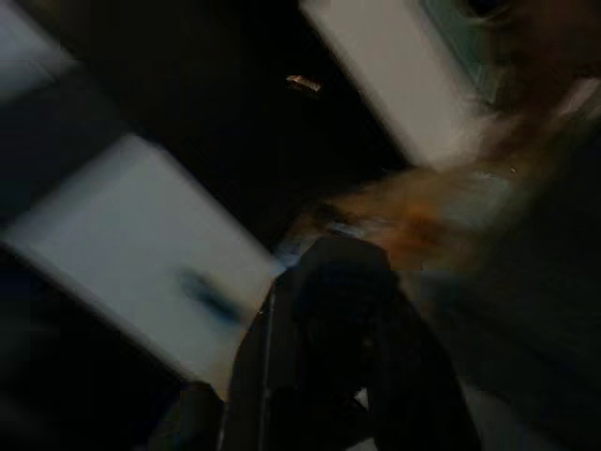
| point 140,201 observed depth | 33 inches |
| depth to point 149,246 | 33 inches |
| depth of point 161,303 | 32 inches |
